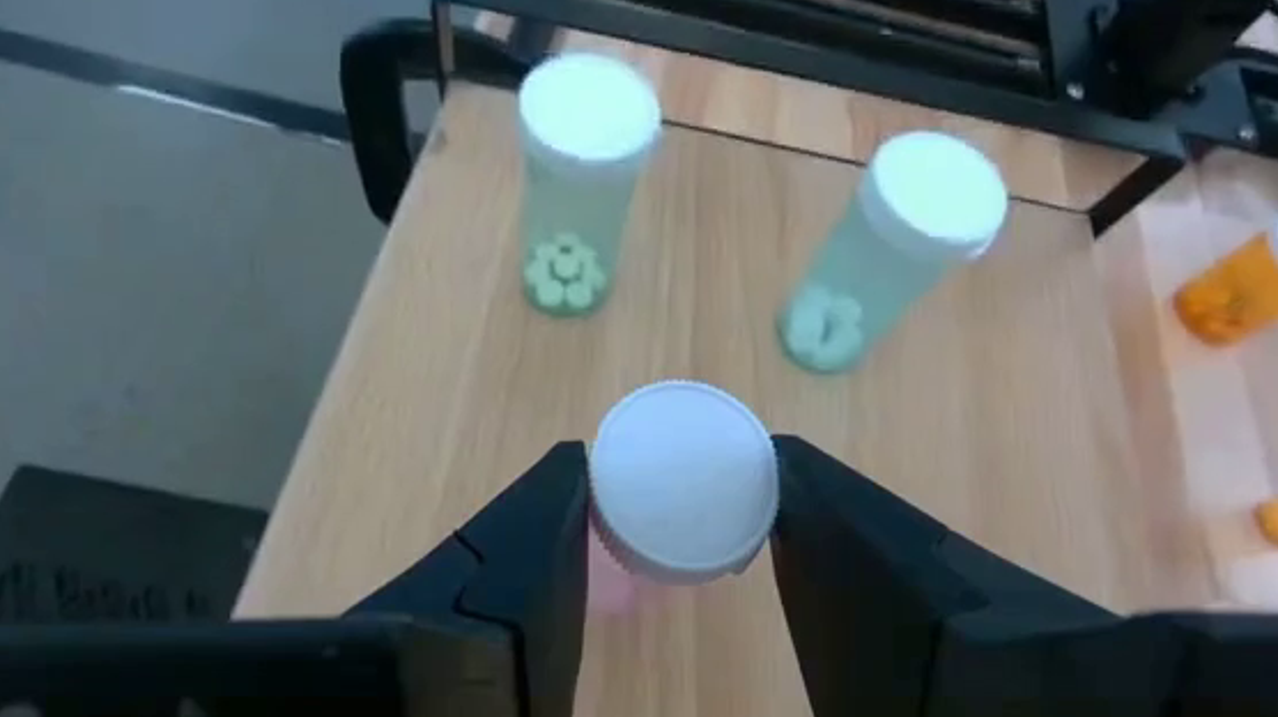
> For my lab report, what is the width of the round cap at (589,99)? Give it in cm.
roughly 2.6 cm
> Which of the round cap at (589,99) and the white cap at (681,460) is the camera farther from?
the round cap
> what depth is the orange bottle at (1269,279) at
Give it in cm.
roughly 35.5 cm
